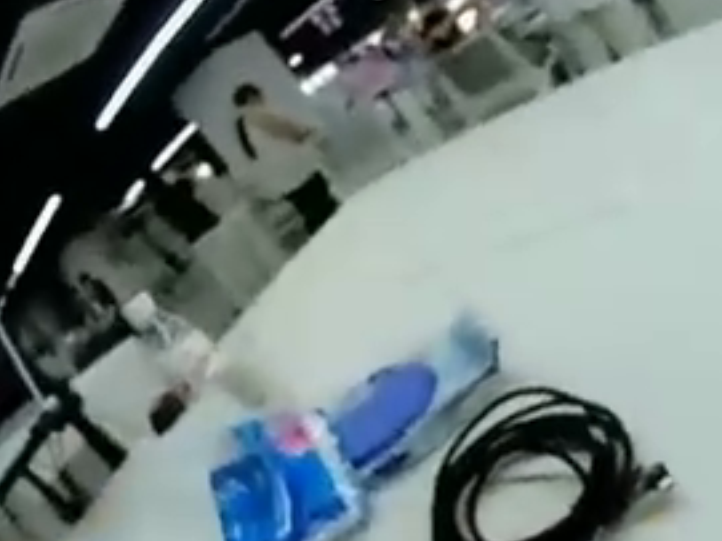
Q: What's the distance between the spot at [134, 43] and the spot at [307, 217], in meters? Format: JSON
A: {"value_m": 2.33}
Q: which one closer to camera, the spot at [715, 65] or the spot at [675, 403]? Format: JSON
A: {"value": "spot at [675, 403]"}
Q: From where this photo was taken, how far away is the spot at [392, 62], in meters? Format: JSON
A: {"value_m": 3.59}
Q: the depth at the spot at [307, 217], in meters? Format: JSON
A: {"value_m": 3.48}
Q: Is it the spot at [134, 43] or the spot at [97, 310] that's farther from the camera? Format: JSON
A: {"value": "spot at [97, 310]"}
Q: how far the spot at [97, 310] from the spot at [715, 65]
(Unit: meters) Format: JSON
A: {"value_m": 5.27}
Q: From this vantage point, how far off is the spot at [209, 97], in meters? Format: JSON
A: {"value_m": 5.22}
